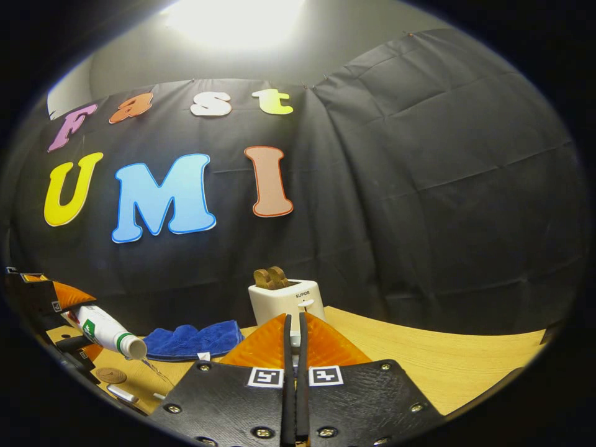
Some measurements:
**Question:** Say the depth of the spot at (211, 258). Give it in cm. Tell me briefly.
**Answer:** Looks like 55.2 cm.

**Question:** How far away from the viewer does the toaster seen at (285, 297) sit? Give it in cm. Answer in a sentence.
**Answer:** It's roughly 35.8 cm from the lens.

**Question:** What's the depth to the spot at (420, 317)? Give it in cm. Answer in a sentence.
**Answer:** Its depth is about 41.2 cm.

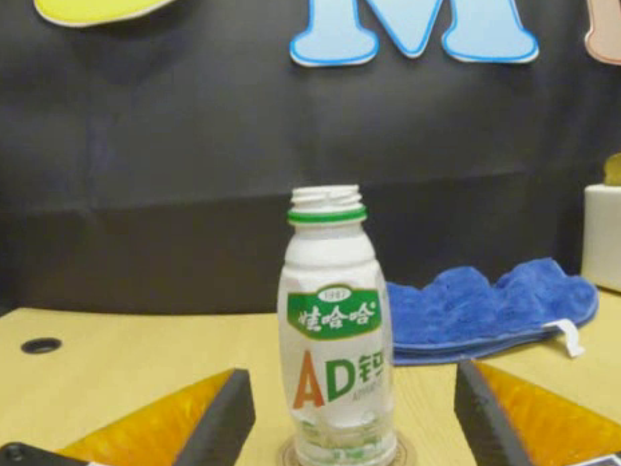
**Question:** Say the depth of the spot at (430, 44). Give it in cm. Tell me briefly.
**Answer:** Looks like 54.1 cm.

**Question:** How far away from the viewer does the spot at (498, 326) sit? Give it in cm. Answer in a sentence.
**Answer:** It's roughly 39.1 cm from the lens.

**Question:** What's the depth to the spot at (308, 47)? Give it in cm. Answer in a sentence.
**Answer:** Its depth is about 53.2 cm.

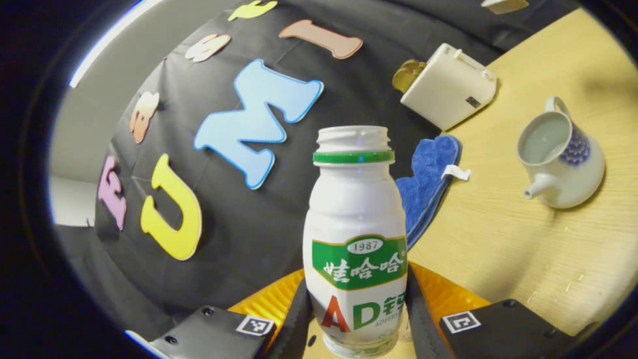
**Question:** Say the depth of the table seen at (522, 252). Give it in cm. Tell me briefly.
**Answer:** Looks like 11.3 cm.

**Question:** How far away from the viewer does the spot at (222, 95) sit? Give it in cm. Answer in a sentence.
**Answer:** It's roughly 60.2 cm from the lens.

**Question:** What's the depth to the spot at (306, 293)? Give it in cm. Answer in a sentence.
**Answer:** Its depth is about 10.4 cm.

